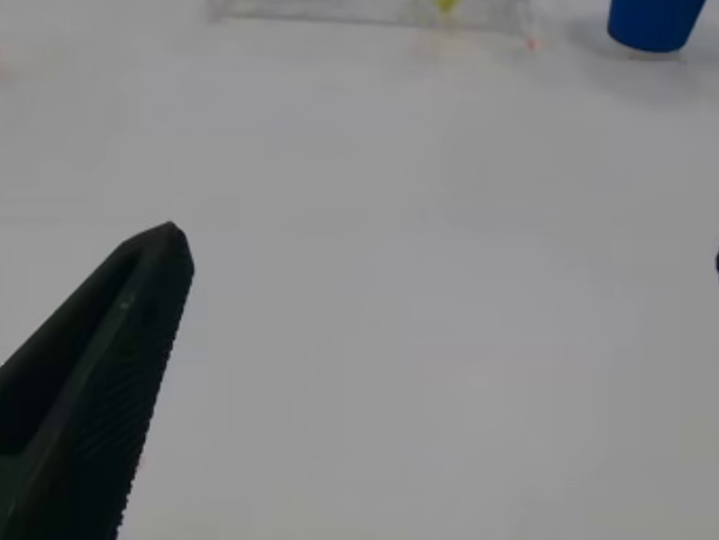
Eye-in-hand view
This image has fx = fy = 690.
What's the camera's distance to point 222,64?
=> ~46.7 cm
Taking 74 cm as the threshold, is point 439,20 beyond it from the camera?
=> No
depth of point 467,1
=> ~51.1 cm
